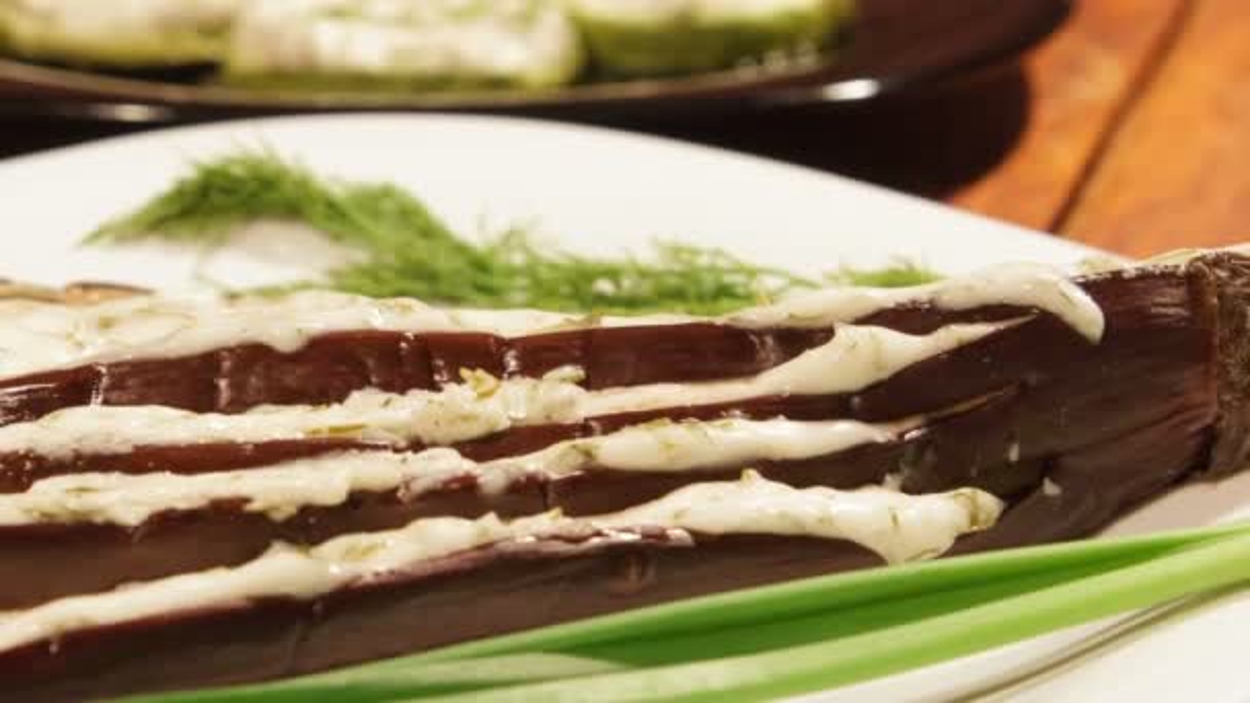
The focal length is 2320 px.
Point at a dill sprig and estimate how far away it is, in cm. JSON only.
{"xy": [451, 257], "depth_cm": 33.0}
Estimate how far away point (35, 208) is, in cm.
33.7
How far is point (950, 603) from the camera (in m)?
0.252
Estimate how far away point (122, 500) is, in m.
0.244
